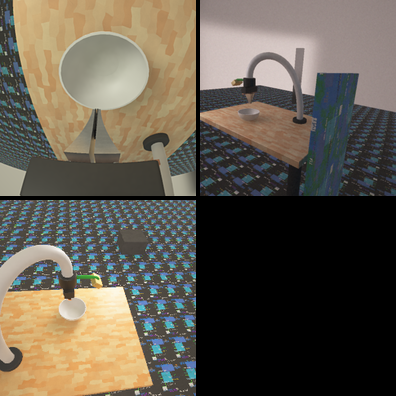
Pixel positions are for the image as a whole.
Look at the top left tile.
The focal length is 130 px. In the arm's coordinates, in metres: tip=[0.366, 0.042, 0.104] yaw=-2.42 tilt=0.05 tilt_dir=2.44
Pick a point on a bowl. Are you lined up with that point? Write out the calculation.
Bowl: pixel (104, 70)
Spot straight below the gripper: (99, 70)
Error right in the image ~ 0.008 m
Error up in the image ~ 0.001 m
Image right, in the arm's axes = (cos(yaw), sin(yaw)) = (cos(-2.42), sin(-2.42)) = (-0.751, -0.661)
Image up, in the arm's axes = (-sin(yaw), cos(yaw)) = (0.661, -0.751)
Move = error right * image right + error up * image up = 0.008 * (-0.751, -0.661) + 0.001 * (0.661, -0.751) = (-0.005, -0.006) m
Goal = tip + move = (0.366, 0.042) + (-0.005, -0.006) = (0.361, 0.036) m
Distance to move = sqrt((-0.005)**2 + (-0.006)**2) = 0.008 m
Lined up (within 0.02 m)? 0.008 < 0.02, so yes
